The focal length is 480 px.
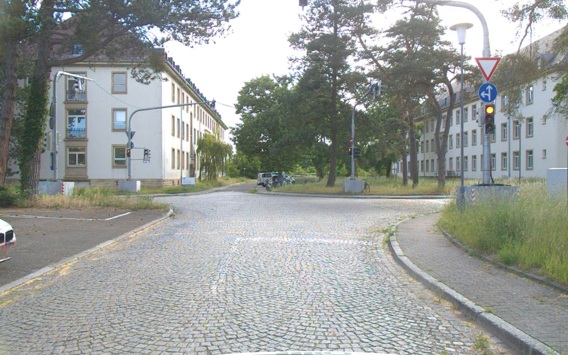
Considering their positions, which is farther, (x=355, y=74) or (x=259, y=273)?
(x=355, y=74)

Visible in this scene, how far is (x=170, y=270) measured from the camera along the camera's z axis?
7.72m

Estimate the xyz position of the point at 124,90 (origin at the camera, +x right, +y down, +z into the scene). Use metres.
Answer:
(-18.23, -8.97, 53.21)

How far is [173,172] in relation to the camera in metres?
52.6

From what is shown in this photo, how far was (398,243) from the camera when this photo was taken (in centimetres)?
1059

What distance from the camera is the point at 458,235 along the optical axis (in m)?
10.5

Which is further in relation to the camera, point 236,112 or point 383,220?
point 236,112

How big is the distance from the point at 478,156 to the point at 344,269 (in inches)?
2556

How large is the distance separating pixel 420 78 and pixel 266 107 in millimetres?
25064

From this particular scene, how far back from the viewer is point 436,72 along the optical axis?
107 feet

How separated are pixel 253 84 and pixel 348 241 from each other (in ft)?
157

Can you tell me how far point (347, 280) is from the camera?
7218mm

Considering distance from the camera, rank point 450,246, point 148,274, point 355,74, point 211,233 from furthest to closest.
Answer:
point 355,74 > point 211,233 > point 450,246 > point 148,274

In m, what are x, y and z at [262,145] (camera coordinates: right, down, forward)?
(-3.00, -3.25, 55.28)

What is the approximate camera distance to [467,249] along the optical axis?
370 inches

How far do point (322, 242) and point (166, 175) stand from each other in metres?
40.2

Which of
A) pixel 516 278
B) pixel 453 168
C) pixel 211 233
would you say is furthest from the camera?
pixel 453 168

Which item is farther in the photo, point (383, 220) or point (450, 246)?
point (383, 220)

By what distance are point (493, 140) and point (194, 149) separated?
4039cm

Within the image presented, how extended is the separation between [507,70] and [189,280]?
15167 mm

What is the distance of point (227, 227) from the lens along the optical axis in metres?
14.1

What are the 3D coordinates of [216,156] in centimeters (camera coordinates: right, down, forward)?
(-1011, -245, 6686)

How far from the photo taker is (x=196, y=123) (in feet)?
227
